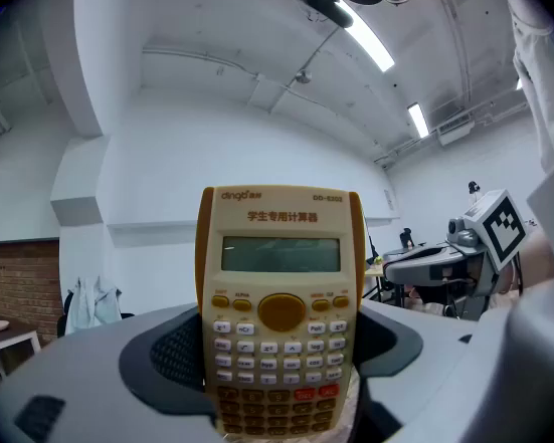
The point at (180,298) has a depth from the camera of 99.5 cm.
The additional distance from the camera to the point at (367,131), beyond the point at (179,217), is 171.4 cm.
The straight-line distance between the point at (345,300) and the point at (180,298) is 134.6 cm.
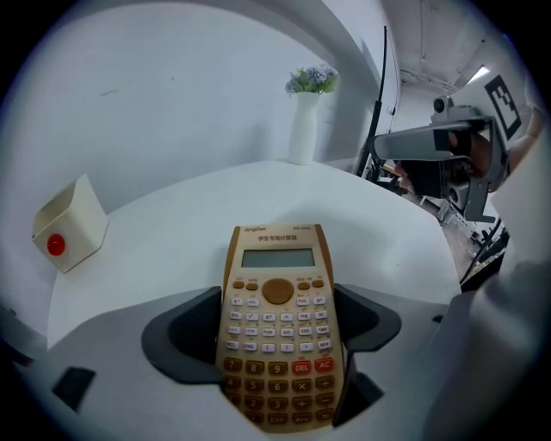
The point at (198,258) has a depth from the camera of 14.3 cm.
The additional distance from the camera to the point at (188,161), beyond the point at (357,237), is 17.9 cm.
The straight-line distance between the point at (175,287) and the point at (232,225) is 11.3 cm.
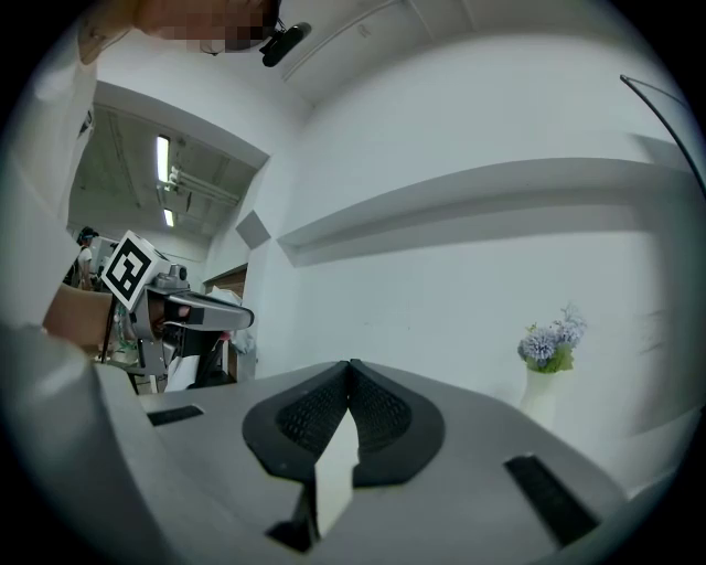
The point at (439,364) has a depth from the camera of 47.1 cm.
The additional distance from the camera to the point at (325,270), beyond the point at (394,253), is 22.2 cm.
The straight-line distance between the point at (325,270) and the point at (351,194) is 40.8 cm.
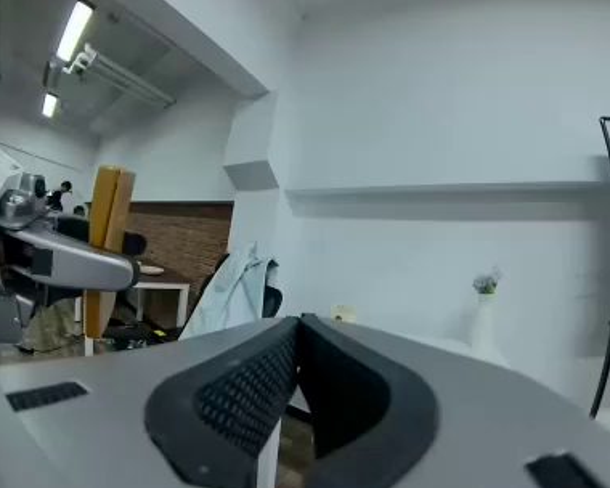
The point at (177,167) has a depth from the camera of 232.5 cm.
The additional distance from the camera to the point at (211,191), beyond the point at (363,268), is 58.7 cm.
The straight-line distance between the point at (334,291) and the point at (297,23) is 225.0 cm.
